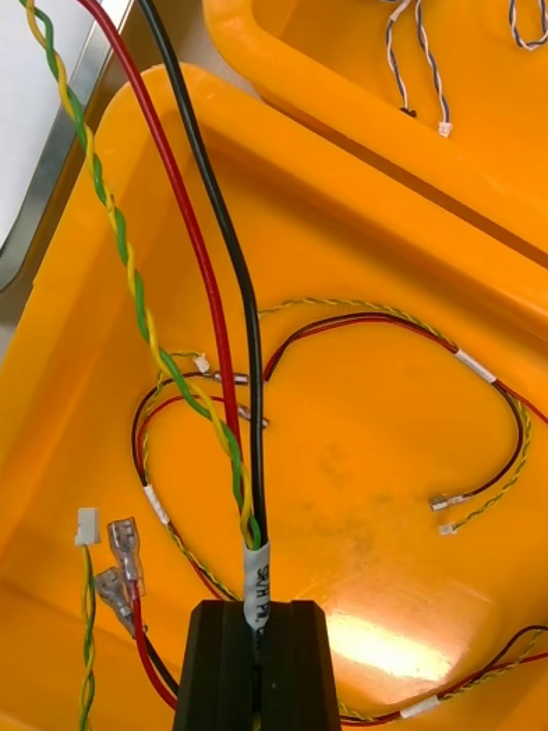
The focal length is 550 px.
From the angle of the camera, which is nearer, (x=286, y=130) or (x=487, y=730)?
(x=286, y=130)

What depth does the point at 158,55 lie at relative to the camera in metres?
0.23

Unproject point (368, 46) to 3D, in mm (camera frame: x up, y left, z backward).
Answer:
(134, -40, -227)

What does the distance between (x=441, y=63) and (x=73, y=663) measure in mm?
345

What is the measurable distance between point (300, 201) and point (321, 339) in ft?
0.21

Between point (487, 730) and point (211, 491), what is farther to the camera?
point (487, 730)

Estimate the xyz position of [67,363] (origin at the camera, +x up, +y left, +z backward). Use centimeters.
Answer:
(0.1, 8.9, -23.6)

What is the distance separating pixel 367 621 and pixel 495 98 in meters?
0.27

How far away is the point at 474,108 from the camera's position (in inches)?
9.14

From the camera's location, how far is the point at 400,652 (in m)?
0.32

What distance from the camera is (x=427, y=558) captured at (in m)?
0.30

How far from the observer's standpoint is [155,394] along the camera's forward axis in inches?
10.77

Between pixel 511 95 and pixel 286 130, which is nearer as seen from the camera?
pixel 286 130

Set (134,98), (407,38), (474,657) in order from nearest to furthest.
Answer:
(134,98)
(407,38)
(474,657)

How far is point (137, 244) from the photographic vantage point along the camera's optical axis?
0.24 m

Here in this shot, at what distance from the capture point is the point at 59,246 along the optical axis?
0.628ft

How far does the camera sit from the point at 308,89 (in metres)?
0.17

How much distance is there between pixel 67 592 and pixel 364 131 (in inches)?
11.36

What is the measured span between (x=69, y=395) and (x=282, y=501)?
0.400 feet

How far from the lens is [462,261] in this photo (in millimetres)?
189

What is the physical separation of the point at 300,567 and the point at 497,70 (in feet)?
0.84

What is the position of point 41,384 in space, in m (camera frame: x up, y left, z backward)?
(-0.007, 0.090, -0.210)

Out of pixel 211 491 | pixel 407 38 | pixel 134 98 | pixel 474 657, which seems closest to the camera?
pixel 134 98
